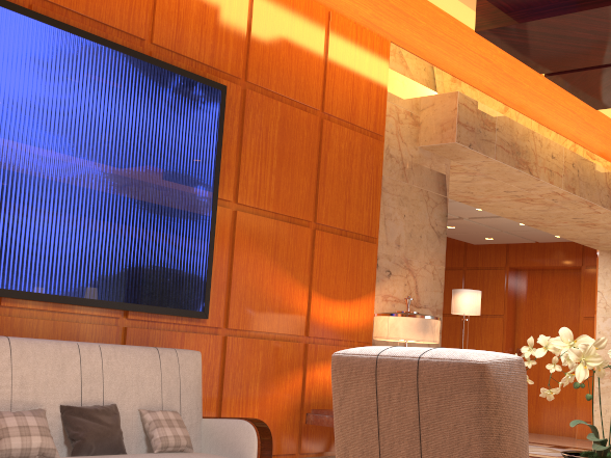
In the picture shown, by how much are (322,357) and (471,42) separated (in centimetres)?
346

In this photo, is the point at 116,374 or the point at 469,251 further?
the point at 469,251

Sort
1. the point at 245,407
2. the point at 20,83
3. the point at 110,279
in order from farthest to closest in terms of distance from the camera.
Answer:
the point at 245,407 > the point at 110,279 > the point at 20,83

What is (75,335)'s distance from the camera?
4.88 meters

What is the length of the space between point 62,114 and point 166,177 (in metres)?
0.76

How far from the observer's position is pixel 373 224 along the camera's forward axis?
276 inches

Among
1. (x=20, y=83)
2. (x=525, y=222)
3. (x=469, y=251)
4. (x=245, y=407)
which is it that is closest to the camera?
(x=20, y=83)

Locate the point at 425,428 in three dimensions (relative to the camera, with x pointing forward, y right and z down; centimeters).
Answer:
(186, 24, 41)

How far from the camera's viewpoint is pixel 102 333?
16.5ft

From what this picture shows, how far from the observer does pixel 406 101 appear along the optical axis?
7509 millimetres

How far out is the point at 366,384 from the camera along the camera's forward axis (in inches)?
80.2

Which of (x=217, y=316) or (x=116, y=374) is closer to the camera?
(x=116, y=374)

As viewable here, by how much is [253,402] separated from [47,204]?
6.49ft

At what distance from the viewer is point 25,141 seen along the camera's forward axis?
4.64 meters

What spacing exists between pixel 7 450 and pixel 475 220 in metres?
9.12

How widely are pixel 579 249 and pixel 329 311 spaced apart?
8907mm

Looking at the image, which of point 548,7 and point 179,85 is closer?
point 179,85

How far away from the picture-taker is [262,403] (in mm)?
5980

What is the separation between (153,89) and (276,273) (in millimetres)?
1533

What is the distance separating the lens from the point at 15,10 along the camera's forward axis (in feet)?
15.2

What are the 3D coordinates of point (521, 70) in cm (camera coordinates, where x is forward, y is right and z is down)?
(907, 212, -156)

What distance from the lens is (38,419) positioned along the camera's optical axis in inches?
165

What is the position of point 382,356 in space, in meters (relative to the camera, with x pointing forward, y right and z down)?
(2.00, 0.17, 0.28)
